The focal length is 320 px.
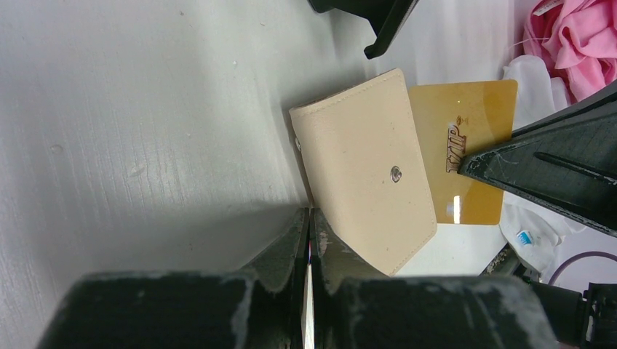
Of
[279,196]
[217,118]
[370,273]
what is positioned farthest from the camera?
[279,196]

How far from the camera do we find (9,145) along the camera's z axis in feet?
0.267

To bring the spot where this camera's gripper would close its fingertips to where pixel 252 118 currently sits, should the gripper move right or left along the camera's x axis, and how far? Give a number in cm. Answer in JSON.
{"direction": "left", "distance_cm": 2.3}

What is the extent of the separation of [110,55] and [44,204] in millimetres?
48

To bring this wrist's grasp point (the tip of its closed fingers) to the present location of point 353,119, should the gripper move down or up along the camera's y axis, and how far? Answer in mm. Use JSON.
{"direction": "up", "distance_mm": 44}

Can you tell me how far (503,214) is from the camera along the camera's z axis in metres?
0.356

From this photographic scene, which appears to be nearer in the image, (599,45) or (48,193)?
(48,193)

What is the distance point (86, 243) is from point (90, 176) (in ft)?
0.067

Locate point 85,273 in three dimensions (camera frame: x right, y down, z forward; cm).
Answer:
(-6.9, 3.0, 9.4)

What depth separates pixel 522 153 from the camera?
0.538ft

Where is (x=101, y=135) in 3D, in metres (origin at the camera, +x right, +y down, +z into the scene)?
(-0.065, -0.012, 0.095)

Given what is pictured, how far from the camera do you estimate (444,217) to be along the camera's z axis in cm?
19.4

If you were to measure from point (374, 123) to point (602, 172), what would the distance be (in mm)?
116

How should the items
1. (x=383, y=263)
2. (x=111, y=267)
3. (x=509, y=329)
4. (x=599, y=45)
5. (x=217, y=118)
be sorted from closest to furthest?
(x=509, y=329)
(x=111, y=267)
(x=217, y=118)
(x=383, y=263)
(x=599, y=45)

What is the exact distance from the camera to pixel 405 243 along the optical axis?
175mm

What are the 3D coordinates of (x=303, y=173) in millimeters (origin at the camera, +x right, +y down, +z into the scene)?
(-5, -1, 152)

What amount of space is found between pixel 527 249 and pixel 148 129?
0.430 m

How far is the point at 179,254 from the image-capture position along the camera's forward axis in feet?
0.370

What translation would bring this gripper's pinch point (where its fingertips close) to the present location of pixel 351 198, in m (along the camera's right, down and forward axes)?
(0.020, -0.008, -0.001)

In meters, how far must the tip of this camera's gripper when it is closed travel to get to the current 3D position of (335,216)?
0.013

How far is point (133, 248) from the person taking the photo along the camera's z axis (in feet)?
0.336

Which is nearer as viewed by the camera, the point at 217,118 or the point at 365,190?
the point at 217,118

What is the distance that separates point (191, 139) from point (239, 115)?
2.2cm

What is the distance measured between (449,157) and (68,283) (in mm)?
181

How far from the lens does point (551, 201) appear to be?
164mm

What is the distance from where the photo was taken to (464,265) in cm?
29.7

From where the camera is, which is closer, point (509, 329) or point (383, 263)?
point (509, 329)
